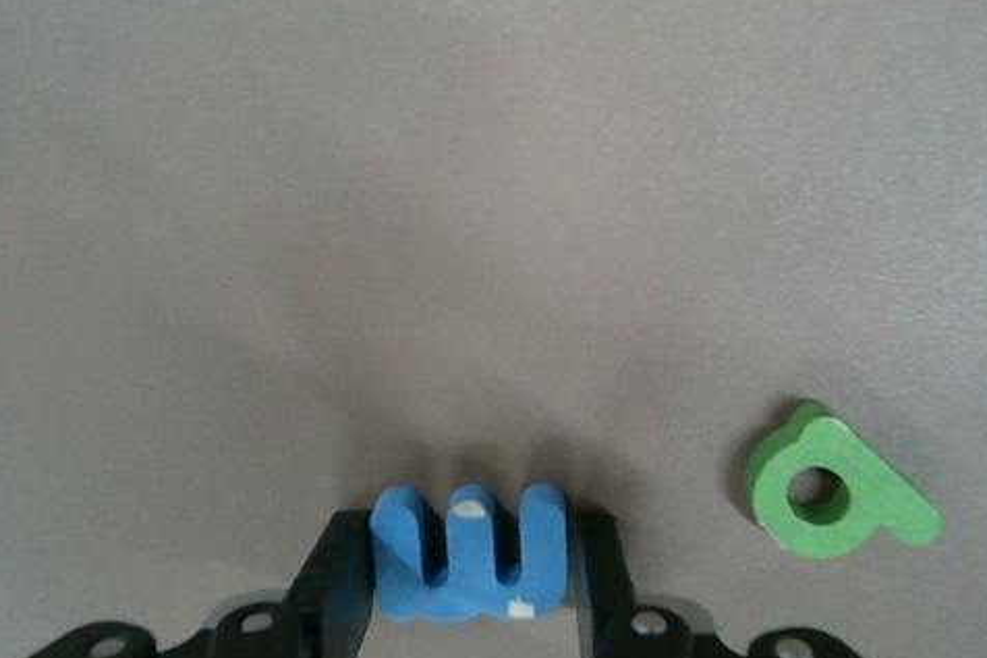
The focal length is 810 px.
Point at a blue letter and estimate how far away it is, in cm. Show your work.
Location: (469, 555)
Endpoints: (375, 555), (569, 550)
Span in pixels = √((569 − 375)² + (555 − 550)²) = 194 px
Physical span ≈ 3.5 cm
Distance from the camera = focal length × physical span ÷ span in pixels = 810 × 3.5 ÷ 194 = 14.6 cm
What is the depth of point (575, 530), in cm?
15.4
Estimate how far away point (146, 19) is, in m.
0.140
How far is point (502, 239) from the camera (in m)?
0.144
